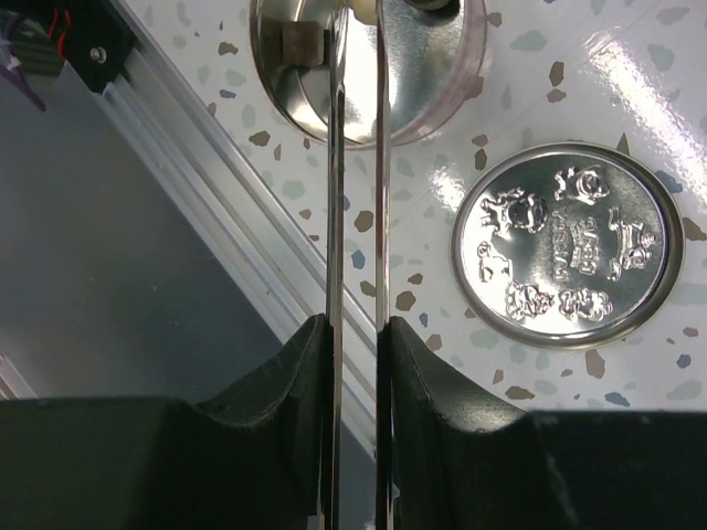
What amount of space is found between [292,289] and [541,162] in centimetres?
22.3

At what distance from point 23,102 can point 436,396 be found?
21.95 inches

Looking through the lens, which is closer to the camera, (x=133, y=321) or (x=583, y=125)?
(x=583, y=125)

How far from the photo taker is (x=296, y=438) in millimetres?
74

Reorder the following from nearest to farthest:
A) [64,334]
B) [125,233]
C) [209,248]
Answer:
[209,248]
[125,233]
[64,334]

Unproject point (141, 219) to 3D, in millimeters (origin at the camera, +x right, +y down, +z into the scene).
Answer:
(-218, -52, 428)

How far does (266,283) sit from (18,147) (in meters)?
0.34

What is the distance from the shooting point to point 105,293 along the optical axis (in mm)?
481

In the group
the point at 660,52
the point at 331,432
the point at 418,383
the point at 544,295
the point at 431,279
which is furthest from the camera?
the point at 431,279

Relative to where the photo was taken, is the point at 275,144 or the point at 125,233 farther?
the point at 125,233

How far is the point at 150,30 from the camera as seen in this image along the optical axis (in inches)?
14.43

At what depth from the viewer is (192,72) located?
0.36 m

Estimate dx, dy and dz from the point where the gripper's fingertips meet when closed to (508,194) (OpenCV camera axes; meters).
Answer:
(0.099, -0.069, 0.140)

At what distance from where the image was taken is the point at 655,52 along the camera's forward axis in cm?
24.1

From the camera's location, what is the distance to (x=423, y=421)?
6.7 cm

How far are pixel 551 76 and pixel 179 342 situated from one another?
0.41 metres

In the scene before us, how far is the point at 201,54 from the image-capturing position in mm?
354

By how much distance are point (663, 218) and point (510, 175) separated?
93 mm

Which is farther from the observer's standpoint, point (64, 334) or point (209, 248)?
point (64, 334)

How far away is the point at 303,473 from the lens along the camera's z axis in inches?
3.24

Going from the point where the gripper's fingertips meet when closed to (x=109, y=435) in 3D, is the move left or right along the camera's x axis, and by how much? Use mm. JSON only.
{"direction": "left", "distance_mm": 17}

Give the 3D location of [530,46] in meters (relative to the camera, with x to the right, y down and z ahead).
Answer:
(0.103, -0.138, 0.263)

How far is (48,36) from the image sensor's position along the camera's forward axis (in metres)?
0.40

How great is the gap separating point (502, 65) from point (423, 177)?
0.282 feet

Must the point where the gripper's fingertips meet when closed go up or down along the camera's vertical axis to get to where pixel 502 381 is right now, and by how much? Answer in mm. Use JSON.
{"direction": "down", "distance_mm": 66}

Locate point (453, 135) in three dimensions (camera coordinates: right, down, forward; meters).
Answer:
(0.062, -0.093, 0.296)

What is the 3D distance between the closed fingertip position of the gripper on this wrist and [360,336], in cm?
22.3
